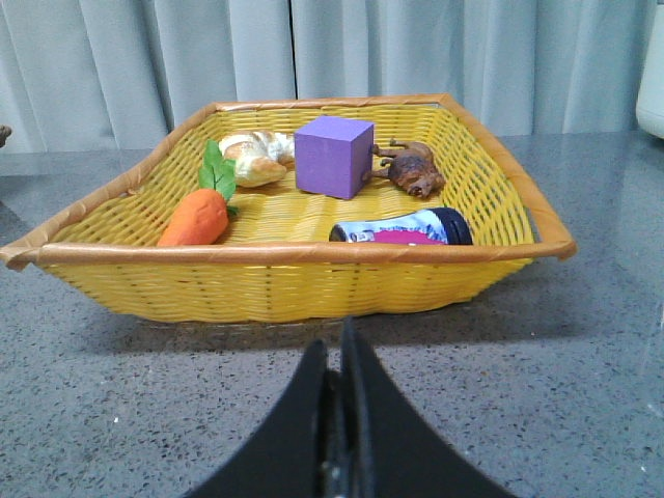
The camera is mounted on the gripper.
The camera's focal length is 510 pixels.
the point at (175, 284) z distance from camera:
10.6 inches.
the point at (71, 16) distance from lens:
28.2 inches.
the point at (364, 360) depth estimate:
3.9 inches.
the point at (74, 425) vs the point at (87, 166) nearer camera:
The point at (74, 425).
foreground pick, the point at (145, 351) vs the point at (615, 64):
The point at (145, 351).
Euclidean distance the point at (87, 166) to the point at (615, 64):
28.5 inches.
true distance the point at (364, 360) to the point at (145, 351):
8.9 inches.
